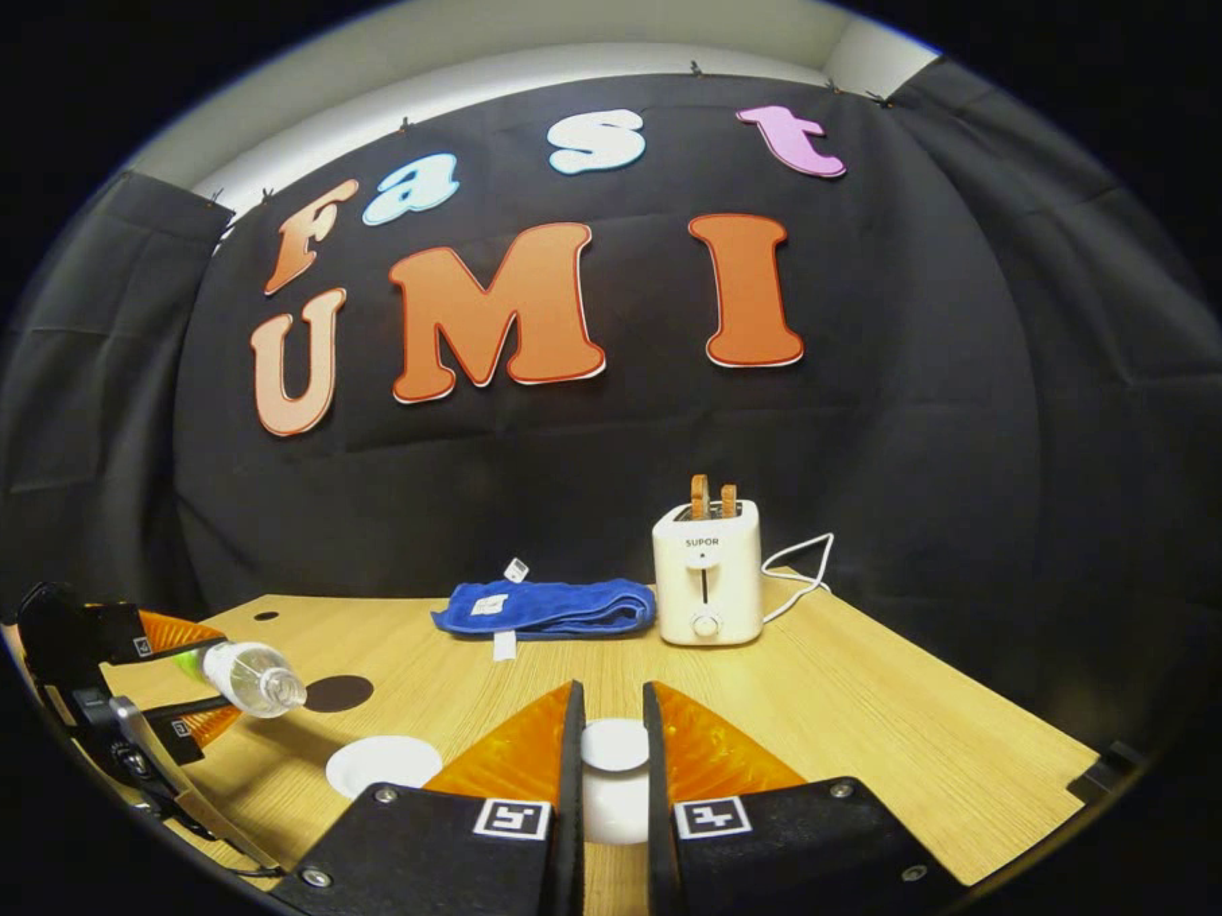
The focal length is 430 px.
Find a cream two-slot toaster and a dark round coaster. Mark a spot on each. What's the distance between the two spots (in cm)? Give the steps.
Cream two-slot toaster: at (705, 573), depth ≈ 43.4 cm
Dark round coaster: at (338, 693), depth ≈ 37.5 cm
Offset across the image ≈ 44.0 cm
Depth offset = 43.4 - 37.5 = 5.9 cm
Total distance = sqrt(offset across the image^2 + depth offset^2) = sqrt(44.0^2 + 5.9^2) = 44.4 cm
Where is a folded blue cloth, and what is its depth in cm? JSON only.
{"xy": [546, 606], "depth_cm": 57.0}
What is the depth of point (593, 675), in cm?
42.3
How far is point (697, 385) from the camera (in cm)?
60.5
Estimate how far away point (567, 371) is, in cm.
62.8
